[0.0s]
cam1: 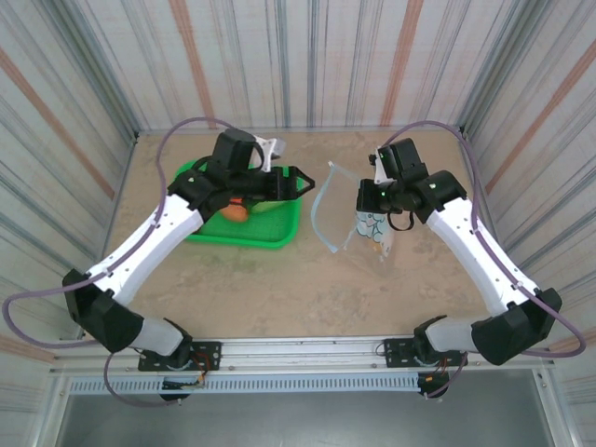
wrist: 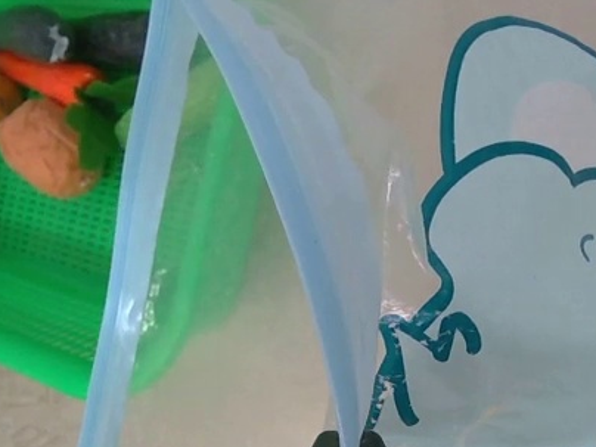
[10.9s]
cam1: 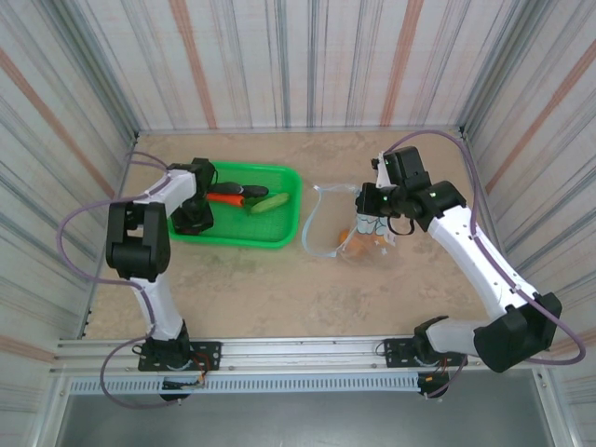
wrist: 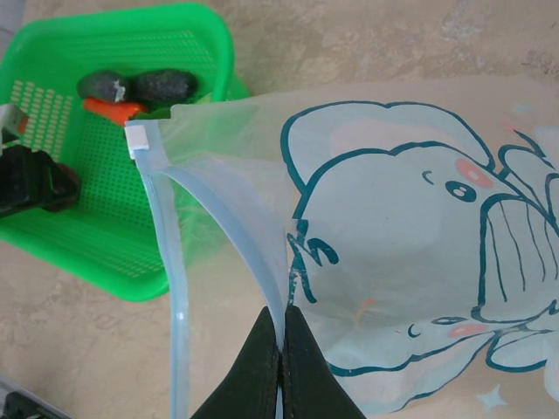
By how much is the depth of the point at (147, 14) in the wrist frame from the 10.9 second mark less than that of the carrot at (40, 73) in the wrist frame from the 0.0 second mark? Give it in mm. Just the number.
120
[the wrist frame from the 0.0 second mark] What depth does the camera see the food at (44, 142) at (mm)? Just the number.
408
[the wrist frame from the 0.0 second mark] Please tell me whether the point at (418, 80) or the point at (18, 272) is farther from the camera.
point at (18, 272)
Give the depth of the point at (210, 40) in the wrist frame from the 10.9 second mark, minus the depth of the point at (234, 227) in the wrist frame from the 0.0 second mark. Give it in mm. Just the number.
-81
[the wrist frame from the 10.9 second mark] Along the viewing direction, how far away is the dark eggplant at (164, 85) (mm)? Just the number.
385
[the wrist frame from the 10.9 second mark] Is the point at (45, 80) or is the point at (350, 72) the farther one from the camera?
point at (45, 80)
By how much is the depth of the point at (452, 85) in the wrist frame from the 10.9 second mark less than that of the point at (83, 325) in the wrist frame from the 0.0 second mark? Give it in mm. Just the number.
91
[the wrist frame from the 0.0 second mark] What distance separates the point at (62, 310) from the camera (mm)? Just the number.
397
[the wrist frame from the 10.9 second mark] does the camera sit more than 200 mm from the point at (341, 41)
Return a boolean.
True
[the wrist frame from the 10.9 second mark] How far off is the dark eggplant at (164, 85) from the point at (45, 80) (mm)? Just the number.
218
